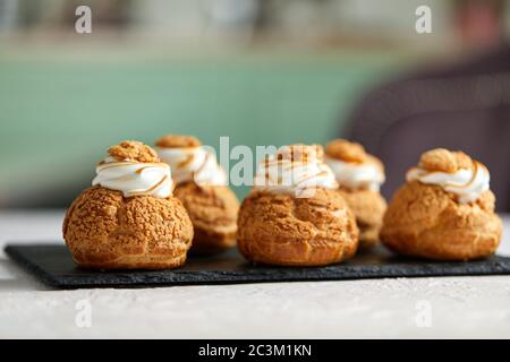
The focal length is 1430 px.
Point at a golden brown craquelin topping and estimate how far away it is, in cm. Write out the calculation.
Pixel: (444, 161)
Edge pixels: (419, 160), (472, 161)
Size in the image = √((472 - 419)² + (161 - 160)²) = 53 px
True size ≈ 2.9 cm
Distance = focal length × true size / size in the image = 1430 × 2.9 / 53 = 78.2 cm
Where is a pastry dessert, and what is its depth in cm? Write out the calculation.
Pixel: (128, 215)
Edge pixels: (113, 268), (147, 146)
Size in the image = √((147 - 113)² + (268 - 146)²) = 127 px
True size ≈ 6.4 cm
Distance = focal length × true size / size in the image = 1430 × 6.4 / 127 = 72.1 cm
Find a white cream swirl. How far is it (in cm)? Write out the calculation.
Pixel: (292, 175)
Edge pixels: (255, 174), (333, 177)
Size in the image = √((333 - 255)² + (177 - 174)²) = 78 px
True size ≈ 4.2 cm
Distance = focal length × true size / size in the image = 1430 × 4.2 / 78 = 77.0 cm
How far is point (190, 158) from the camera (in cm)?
80.4
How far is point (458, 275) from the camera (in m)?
0.759
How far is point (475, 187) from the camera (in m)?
0.783
